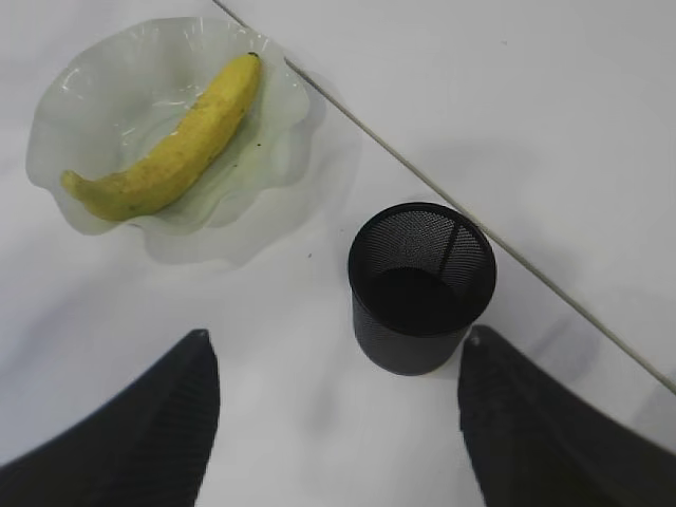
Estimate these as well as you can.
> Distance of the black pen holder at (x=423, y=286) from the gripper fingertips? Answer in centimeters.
27.5cm
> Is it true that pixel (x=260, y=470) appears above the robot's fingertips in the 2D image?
no
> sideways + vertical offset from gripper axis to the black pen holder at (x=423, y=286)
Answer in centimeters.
7.0cm right, 12.4cm down
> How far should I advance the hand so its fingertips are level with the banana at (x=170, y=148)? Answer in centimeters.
31.6cm
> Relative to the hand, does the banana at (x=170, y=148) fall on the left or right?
left
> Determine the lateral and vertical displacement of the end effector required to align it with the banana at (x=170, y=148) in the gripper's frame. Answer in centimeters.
12.7cm left, 3.9cm down
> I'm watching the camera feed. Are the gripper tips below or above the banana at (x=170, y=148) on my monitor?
below
